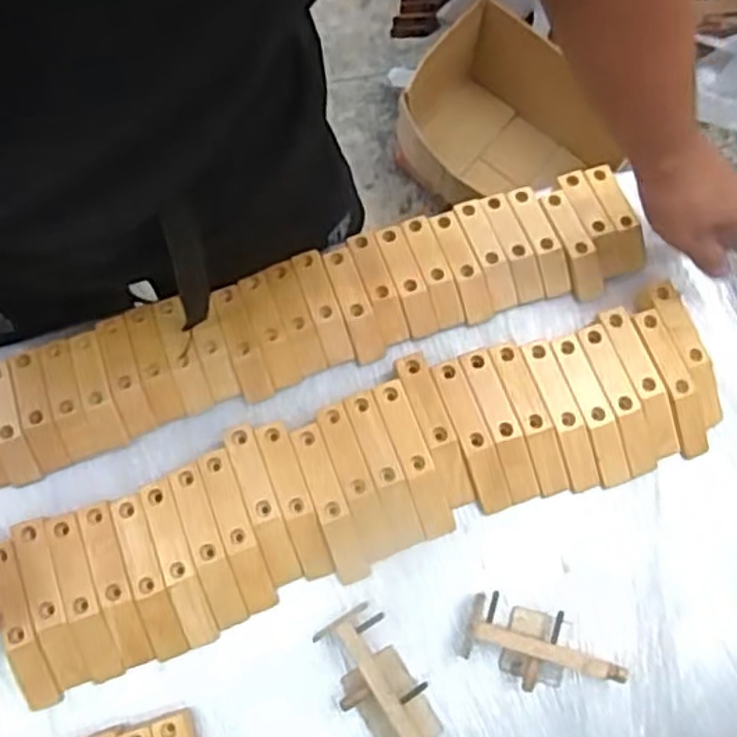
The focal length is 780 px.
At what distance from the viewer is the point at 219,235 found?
55.2cm

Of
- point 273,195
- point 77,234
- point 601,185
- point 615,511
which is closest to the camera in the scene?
point 77,234

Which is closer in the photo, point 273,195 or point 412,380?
point 273,195

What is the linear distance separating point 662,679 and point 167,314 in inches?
19.53

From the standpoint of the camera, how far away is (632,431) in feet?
2.098

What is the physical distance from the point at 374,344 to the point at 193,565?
0.230 meters

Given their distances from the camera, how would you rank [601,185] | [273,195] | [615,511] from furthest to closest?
[601,185]
[615,511]
[273,195]

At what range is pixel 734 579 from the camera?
2.089 ft

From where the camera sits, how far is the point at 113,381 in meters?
0.648

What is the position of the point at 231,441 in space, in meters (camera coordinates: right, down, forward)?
(-0.111, 0.059, 0.634)

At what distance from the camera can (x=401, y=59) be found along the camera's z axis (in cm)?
154.7

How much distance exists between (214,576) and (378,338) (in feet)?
0.766

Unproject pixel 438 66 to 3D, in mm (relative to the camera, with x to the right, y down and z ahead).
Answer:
(133, -572, 1483)

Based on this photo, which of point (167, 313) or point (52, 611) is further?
point (167, 313)

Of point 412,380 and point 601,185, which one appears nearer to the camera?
point 412,380

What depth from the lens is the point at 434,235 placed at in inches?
27.12

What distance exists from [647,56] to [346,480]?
368 mm

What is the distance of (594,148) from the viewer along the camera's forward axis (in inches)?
56.18

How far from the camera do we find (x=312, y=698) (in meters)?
0.605

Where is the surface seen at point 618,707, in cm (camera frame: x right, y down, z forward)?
(19.2, 26.1, 60.5)

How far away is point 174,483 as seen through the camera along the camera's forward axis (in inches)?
24.54

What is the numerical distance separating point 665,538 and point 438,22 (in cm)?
106.2

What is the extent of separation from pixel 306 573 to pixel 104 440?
0.655 ft
